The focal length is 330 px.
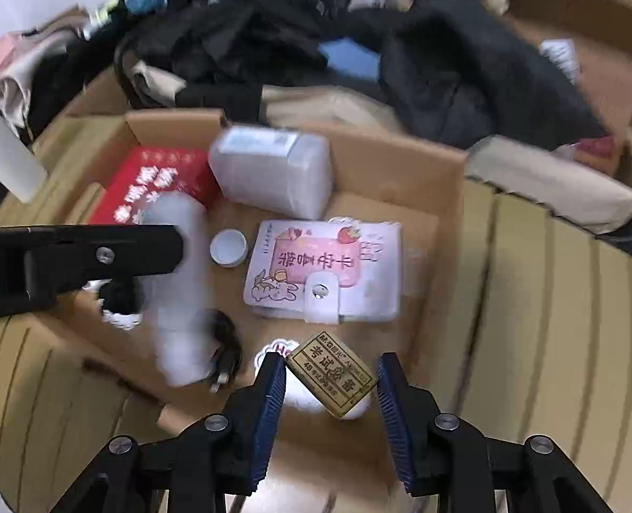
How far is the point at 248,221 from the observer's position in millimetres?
260

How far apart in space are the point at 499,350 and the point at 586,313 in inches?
3.84

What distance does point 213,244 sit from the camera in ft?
0.803

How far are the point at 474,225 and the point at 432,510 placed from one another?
0.725ft

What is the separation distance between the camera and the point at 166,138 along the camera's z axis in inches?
10.39

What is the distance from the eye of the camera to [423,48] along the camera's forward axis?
0.771ft

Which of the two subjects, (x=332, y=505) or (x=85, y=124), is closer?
(x=332, y=505)

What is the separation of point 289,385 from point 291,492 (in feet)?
0.247

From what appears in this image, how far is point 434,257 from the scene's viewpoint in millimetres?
231

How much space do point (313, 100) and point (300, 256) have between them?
0.186m

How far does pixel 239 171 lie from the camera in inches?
8.86

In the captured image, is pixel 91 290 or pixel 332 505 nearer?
pixel 332 505

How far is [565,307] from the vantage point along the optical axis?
20.6 centimetres

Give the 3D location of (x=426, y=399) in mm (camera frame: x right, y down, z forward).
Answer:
(32, 41, 85)

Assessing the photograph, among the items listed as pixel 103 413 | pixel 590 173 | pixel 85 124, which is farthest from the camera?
pixel 85 124

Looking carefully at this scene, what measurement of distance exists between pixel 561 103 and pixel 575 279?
0.148 m

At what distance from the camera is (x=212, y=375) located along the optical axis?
0.198 meters

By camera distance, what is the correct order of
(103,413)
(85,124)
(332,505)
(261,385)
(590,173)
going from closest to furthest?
1. (261,385)
2. (332,505)
3. (103,413)
4. (590,173)
5. (85,124)

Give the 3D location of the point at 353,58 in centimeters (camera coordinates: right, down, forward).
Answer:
(5.4, -31.2, 44.2)

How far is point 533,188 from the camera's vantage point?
25.9 centimetres

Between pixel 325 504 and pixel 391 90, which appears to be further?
pixel 391 90

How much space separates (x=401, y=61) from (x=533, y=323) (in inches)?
9.81

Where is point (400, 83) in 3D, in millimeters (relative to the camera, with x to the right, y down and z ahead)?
(73, -156, 256)
